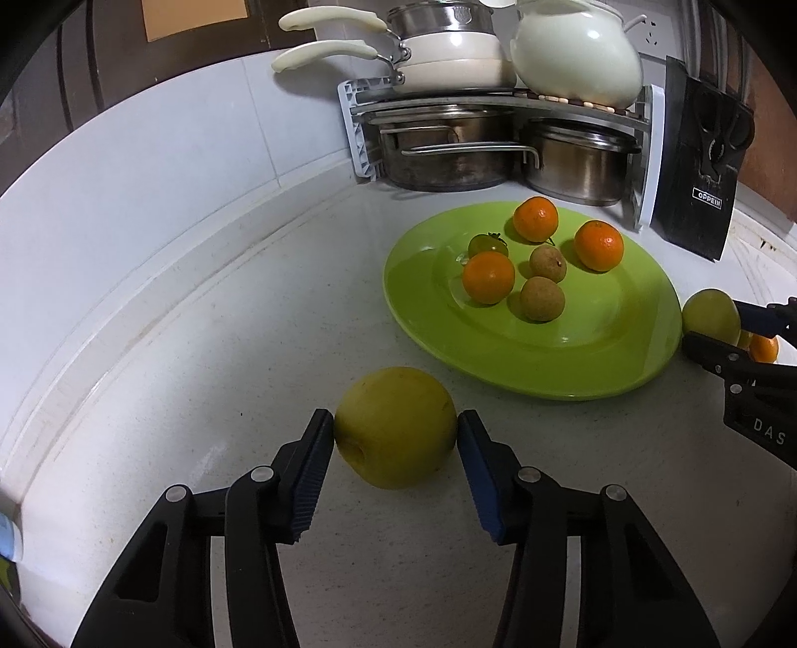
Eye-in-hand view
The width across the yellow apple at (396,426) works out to 47 mm.
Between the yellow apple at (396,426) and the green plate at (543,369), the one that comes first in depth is the yellow apple.
